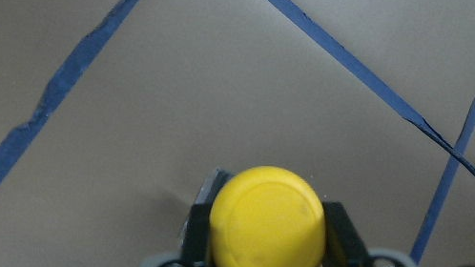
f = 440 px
From the camera's perspective on the wrist, up or down to point at the yellow button?
Answer:
up
